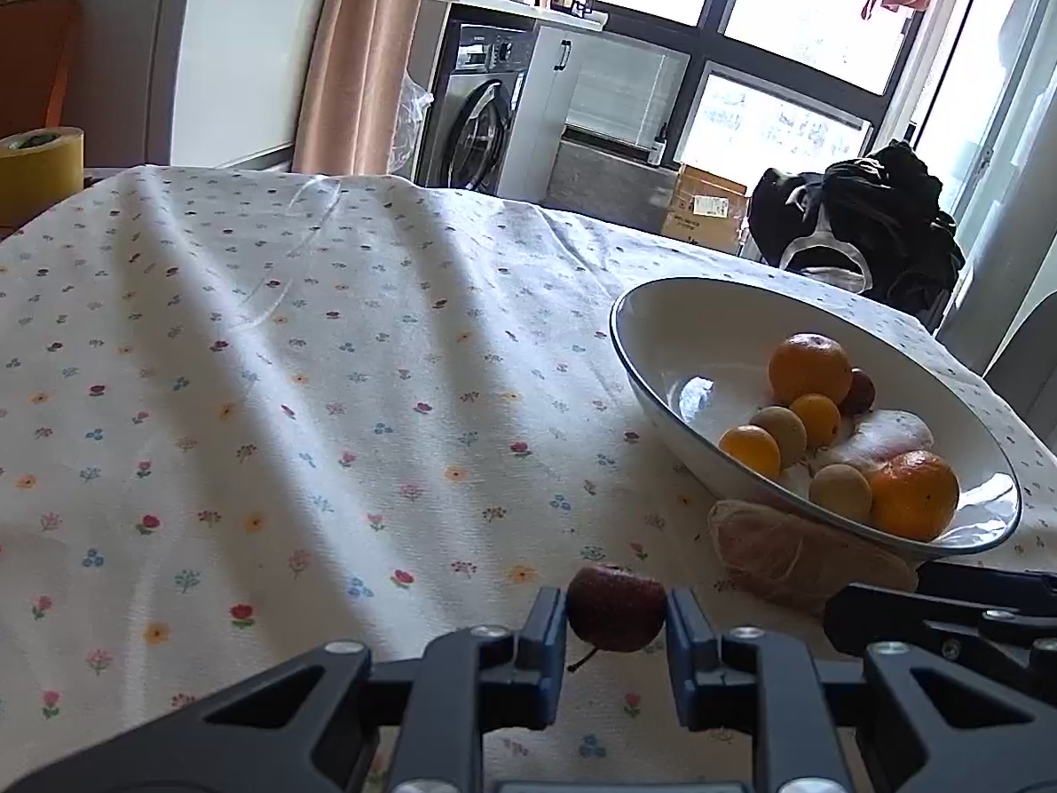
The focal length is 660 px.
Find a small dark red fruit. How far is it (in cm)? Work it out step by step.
Pixel: (616, 606)
Opposite edges: (615, 651), (618, 568)
Size in the image = sqrt((618 - 615)**2 + (651 - 568)**2) = 83 px
Real size ~ 1.8 cm
Depth = focal length * real size / size in the image = 660 * 1.8 / 83 = 14.3 cm
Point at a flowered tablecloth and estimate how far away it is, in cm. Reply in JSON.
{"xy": [272, 424], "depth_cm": 20.1}
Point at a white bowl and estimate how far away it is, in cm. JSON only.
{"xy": [681, 352], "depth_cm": 32.0}
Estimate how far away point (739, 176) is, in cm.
269.1
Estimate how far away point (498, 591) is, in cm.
19.3
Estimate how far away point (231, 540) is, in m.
0.171
